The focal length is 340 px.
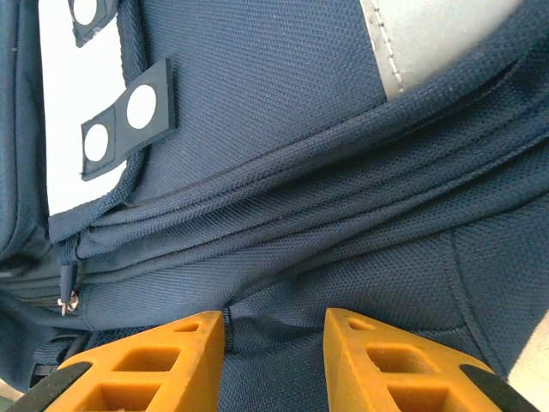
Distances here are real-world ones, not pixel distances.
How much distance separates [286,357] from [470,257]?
56 millimetres

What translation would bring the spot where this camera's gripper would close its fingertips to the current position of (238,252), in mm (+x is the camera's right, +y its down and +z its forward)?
(-11, -20, 5)

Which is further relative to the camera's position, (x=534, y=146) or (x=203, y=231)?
(x=203, y=231)

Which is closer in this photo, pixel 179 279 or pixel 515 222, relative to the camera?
pixel 515 222

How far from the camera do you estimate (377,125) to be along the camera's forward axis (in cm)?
7.0

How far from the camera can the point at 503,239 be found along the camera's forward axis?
2.83 inches

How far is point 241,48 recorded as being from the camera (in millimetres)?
92

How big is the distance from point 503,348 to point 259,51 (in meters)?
0.094

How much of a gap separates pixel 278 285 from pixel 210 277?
22 millimetres

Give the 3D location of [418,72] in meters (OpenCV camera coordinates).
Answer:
(0.029, -0.026, 0.067)

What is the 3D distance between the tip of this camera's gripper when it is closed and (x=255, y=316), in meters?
0.010

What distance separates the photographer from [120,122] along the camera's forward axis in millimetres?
119

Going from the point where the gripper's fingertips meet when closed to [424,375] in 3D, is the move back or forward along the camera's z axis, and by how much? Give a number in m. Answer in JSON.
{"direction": "back", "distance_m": 0.034}

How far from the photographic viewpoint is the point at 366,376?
60mm

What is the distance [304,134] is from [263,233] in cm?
2.9

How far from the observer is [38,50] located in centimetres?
16.1

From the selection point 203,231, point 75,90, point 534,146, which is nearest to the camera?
point 534,146

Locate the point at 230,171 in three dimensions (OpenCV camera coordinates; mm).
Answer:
(-11, -9, 89)

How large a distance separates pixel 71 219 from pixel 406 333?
4.81 inches

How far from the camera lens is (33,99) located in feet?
0.517

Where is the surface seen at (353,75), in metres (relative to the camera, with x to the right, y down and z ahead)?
(0.018, -0.028, 0.073)

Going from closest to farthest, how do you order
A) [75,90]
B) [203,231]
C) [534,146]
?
[534,146] → [203,231] → [75,90]

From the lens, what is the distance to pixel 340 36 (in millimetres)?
74

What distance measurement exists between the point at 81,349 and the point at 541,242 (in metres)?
0.172

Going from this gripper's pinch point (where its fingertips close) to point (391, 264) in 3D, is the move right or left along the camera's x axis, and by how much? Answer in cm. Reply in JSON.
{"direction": "right", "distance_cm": 2.8}

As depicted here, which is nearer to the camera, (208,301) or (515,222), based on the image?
(515,222)

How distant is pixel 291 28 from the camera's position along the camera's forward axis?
0.082m
